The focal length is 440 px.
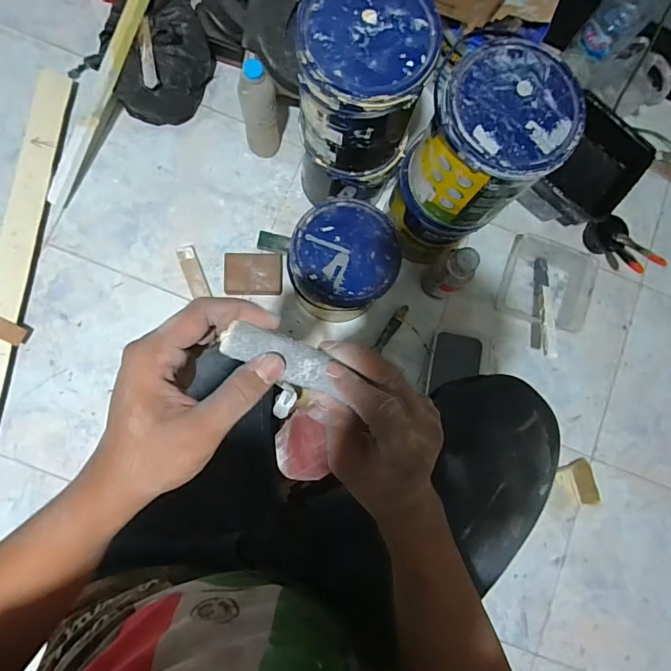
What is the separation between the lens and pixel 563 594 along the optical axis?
859 mm

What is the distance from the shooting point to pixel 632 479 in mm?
895

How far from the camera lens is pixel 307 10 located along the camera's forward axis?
0.539m

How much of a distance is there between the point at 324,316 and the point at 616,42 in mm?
756

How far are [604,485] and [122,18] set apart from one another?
129.7 cm

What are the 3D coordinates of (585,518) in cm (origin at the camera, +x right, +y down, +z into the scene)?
(49.8, 36.6, 87.1)

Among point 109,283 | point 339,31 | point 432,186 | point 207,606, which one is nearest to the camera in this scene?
point 207,606

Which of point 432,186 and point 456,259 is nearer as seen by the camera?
point 432,186

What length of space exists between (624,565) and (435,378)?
21.36 inches

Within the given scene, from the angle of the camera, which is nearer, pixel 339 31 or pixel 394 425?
pixel 394 425

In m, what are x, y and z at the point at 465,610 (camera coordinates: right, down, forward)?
(0.101, 0.212, 0.337)

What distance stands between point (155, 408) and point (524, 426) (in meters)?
0.366

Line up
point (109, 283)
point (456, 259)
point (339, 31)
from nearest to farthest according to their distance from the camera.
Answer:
point (339, 31) → point (456, 259) → point (109, 283)

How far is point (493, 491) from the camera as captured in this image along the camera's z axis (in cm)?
44.0

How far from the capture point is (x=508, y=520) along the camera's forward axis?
0.447 meters

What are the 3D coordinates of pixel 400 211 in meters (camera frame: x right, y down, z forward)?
(0.118, -0.228, 0.799)

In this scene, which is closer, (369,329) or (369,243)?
(369,243)

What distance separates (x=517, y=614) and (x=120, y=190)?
114.4cm

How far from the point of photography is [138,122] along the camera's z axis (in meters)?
0.911

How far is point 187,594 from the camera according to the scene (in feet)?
1.218

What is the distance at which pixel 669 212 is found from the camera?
0.999 meters

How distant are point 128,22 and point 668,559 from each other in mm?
1485

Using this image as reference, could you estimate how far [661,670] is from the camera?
0.863 meters
